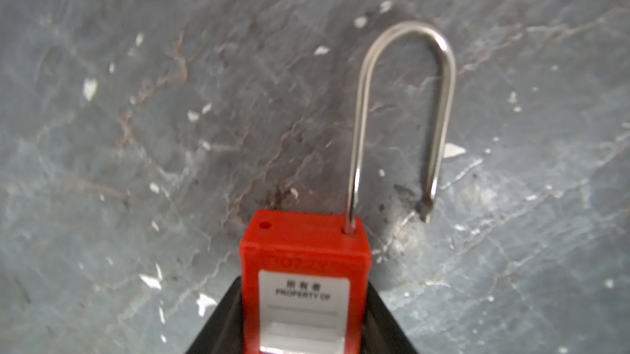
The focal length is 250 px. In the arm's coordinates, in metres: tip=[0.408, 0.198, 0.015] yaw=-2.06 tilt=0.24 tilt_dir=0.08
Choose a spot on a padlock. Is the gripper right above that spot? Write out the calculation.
Padlock: pixel (304, 253)
Spot straight below the gripper: (299, 289)
Gap right in the picture ≈ 0.004 m
Gap up in the picture ≈ 0.028 m
Picture right, in the arm's axes = (cos(yaw), sin(yaw)) = (cos(-2.06), sin(-2.06)) = (-0.470, -0.883)
Picture up, in the arm's axes = (-sin(yaw), cos(yaw)) = (0.883, -0.470)
Move = gap right × picture right + gap up × picture up = 0.004 × (-0.470, -0.883) + 0.028 × (0.883, -0.470) = (0.023, -0.017) m
Target = tip + move = (0.408, 0.198) + (0.023, -0.017) = (0.431, 0.181) m
Distance to move = √(0.023² + (-0.017)²) = 0.029 m
Lined up (within 0.02 m)? 0.029 ≥ 0.02, so no
